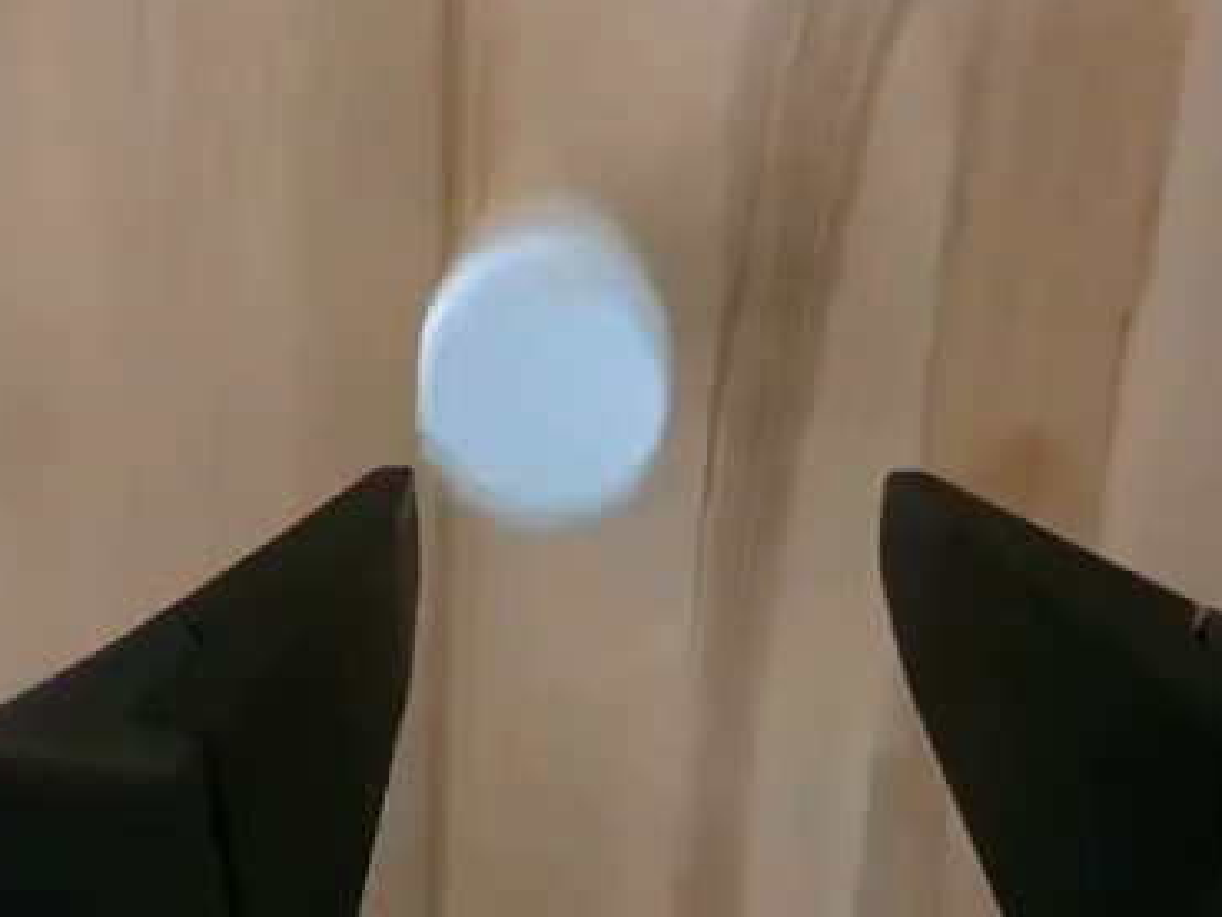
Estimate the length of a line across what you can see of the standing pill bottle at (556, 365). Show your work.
Actual size ≈ 4.8 cm
Edge pixels: (420, 365), (669, 365)
Apparent size = 669 − 420 = 249 px
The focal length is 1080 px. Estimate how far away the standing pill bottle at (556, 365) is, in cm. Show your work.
Depth = focal length × actual size / apparent size = 1080 × 4.8 / 249 = 20.8 cm
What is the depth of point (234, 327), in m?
0.28
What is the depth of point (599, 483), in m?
0.21
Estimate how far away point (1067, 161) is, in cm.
27.0
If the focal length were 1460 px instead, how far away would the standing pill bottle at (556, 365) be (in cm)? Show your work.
Depth = focal length × actual size / apparent size = 1460 × 4.8 / 249 = 28.1 cm
